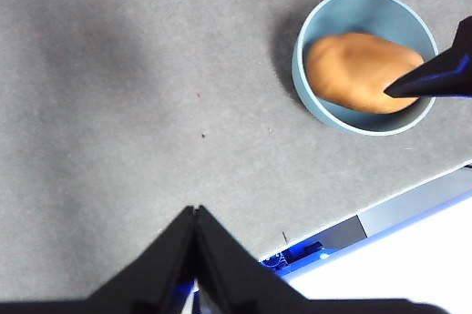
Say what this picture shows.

A grey surface seen from above, with a round blue bowl holding an orange-brown, potato-like object, and dark gripper parts at the edges of the view.

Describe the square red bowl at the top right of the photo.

The bowl at the top right is round and blue, not square and red.

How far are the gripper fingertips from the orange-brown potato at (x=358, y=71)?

25.0 centimetres

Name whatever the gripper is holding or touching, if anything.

Possibly the orange-brown object; contact isn't clear.

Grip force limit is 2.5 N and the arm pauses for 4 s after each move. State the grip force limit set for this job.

2.5 N

